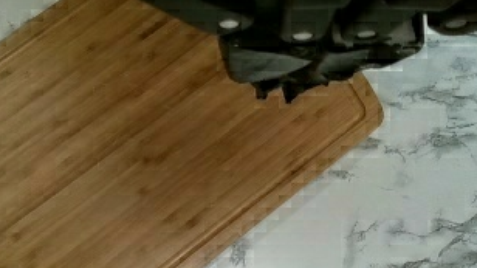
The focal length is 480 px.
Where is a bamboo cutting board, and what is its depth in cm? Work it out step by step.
Position in the image: (113, 175)
Opposite edges: (31, 22), (216, 255)
Size in pixels = √((216 - 31)² + (255 - 22)²) = 298 px
True size ≈ 29.3 cm
Distance from the camera = focal length · true size / size in pixels = 480 · 29.3 / 298 = 47.2 cm
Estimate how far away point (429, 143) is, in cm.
45.5
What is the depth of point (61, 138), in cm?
45.2
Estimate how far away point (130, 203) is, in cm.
43.9
